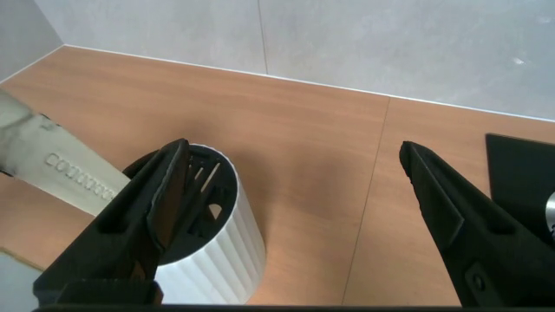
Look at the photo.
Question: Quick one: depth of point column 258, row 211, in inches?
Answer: 20.6 in

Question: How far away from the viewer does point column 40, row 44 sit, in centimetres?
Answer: 93.0 cm

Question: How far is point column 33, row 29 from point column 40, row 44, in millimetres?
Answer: 47 mm

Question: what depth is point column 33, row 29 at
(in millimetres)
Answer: 906 mm

